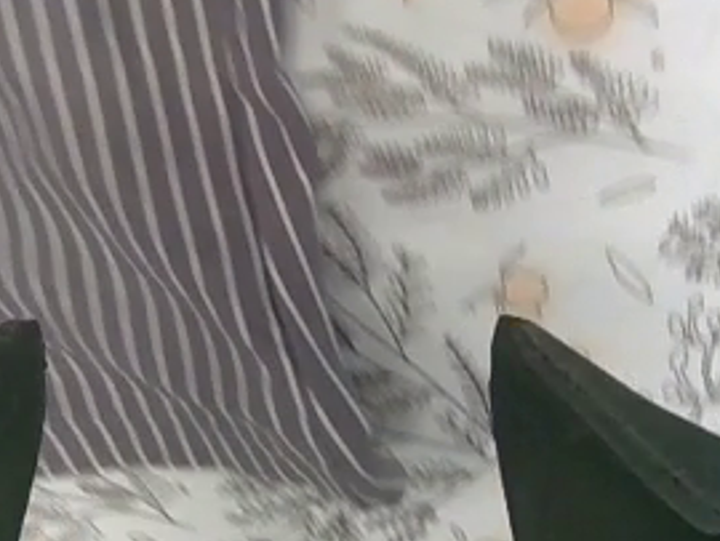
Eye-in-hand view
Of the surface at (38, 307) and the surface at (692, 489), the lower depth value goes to the surface at (692, 489).
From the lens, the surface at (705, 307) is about 22.4 centimeters away.
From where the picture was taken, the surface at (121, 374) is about 24.6 centimeters away.
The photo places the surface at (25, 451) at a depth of 13.6 centimeters.
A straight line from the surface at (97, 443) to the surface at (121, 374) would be 2.1 centimeters long.
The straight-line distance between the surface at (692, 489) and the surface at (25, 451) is 8.5 centimeters.
